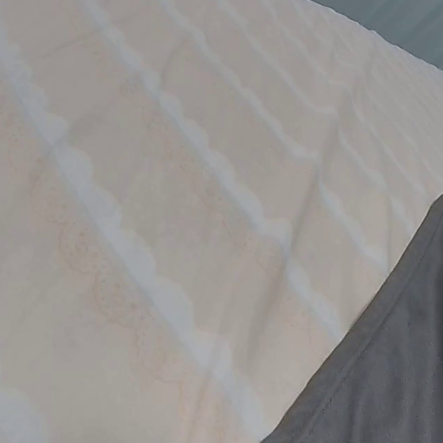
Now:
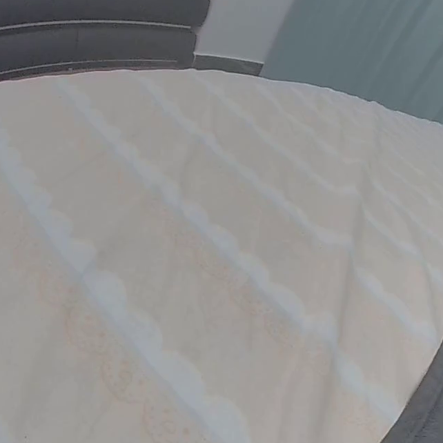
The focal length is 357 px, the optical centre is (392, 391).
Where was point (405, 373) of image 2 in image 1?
[350, 290]
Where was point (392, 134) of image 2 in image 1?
[384, 67]
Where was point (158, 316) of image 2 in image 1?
[121, 196]
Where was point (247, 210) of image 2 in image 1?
[223, 111]
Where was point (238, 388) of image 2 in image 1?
[188, 274]
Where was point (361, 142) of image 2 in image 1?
[350, 67]
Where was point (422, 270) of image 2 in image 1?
[385, 201]
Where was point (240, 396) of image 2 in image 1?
[189, 282]
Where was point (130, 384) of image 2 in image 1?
[85, 256]
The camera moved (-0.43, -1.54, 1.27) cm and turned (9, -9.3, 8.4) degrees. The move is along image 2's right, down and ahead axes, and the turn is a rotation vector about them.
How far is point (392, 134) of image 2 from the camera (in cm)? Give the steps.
In image 1: (384, 67)
Lens distortion: too large to triangulate
Depth by eye ≈ 50.7 cm
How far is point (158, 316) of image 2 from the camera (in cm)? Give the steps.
In image 1: (121, 196)
Lens distortion: too large to triangulate
Depth by eye ≈ 14.6 cm
